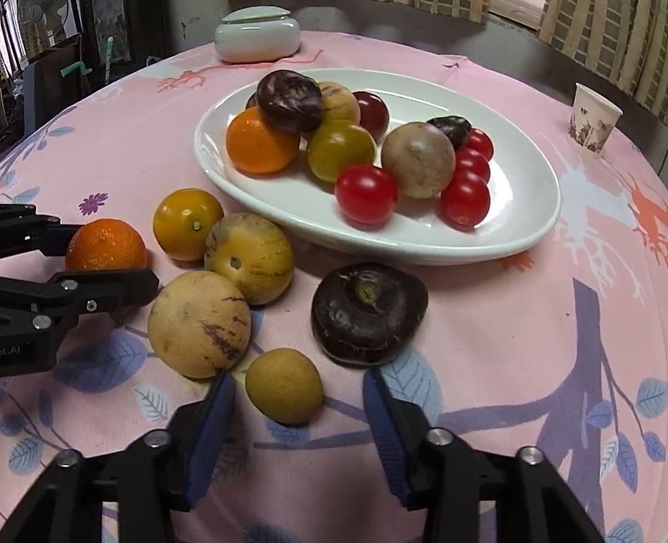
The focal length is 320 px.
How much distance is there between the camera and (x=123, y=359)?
0.121 m

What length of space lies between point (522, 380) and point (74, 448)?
0.203m

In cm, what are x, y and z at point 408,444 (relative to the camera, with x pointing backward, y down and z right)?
(-7.3, 4.4, 2.0)

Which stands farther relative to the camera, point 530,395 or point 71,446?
point 530,395

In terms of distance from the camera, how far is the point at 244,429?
10.9cm

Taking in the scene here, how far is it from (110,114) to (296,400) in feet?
1.304

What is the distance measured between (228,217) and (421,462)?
0.385 ft

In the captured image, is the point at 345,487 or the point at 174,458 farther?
the point at 345,487

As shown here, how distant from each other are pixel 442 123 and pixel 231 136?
0.437 ft

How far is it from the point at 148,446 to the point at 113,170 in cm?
24.4

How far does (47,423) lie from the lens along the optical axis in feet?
0.300

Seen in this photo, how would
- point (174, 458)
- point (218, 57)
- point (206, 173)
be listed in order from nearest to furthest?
point (174, 458), point (206, 173), point (218, 57)

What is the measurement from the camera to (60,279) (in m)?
0.094

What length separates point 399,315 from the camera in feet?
0.398

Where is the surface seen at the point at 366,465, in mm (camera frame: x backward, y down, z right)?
(-104, 71, 14)

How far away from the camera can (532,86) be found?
757mm

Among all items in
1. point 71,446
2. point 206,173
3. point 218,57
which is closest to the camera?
point 71,446

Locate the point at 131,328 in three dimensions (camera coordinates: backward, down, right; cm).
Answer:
(-13.1, 2.6, -9.6)

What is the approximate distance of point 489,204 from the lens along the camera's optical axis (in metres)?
0.164

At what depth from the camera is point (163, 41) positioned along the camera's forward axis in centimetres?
105.0

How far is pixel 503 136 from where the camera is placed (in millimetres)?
236

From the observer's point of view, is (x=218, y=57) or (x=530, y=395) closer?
(x=530, y=395)

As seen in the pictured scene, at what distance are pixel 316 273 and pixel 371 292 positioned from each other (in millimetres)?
39
